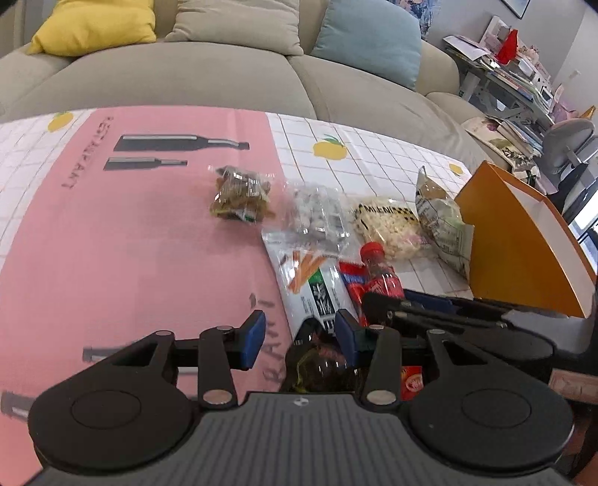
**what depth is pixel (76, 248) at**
7.0 inches.

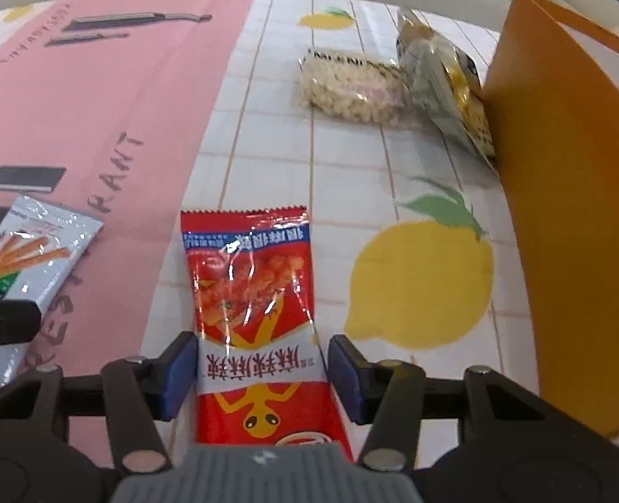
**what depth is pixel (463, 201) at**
9.5 inches.

